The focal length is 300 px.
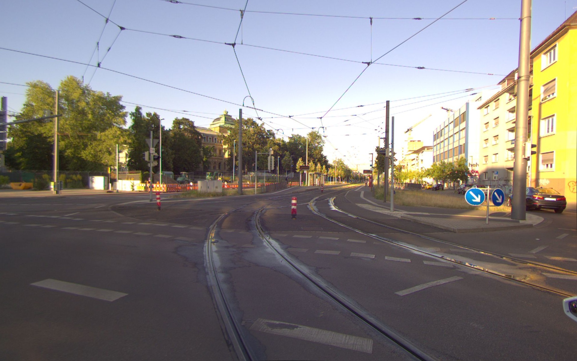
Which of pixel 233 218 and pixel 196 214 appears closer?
pixel 233 218

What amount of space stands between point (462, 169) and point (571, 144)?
93.1 ft

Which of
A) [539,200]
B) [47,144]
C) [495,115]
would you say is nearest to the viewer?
[539,200]

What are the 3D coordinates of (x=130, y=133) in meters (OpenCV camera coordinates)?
(-32.36, -9.53, 59.80)

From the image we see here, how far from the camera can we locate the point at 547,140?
28546 mm

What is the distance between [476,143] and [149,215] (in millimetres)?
67595

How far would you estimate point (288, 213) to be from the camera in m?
12.3

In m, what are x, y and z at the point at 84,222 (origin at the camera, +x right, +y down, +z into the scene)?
(-6.57, 1.21, 9.42)

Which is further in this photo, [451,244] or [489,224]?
[489,224]

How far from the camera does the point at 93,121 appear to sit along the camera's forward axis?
6080 centimetres

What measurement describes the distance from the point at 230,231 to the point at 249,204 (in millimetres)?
8124

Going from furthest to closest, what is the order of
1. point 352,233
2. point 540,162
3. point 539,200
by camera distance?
point 540,162, point 539,200, point 352,233

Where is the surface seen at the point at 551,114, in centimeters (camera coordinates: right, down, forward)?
(2472, -621, 2808)

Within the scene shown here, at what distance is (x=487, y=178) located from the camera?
49.4 metres

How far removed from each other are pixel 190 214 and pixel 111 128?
57.0 meters

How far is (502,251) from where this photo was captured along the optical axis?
6439 mm

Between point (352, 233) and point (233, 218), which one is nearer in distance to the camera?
point (352, 233)

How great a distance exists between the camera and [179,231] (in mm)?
7959

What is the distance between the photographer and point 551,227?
31.6ft

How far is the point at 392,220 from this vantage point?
34.9 feet

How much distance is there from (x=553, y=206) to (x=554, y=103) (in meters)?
16.0

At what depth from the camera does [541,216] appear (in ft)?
43.1

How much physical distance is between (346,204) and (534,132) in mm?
27004
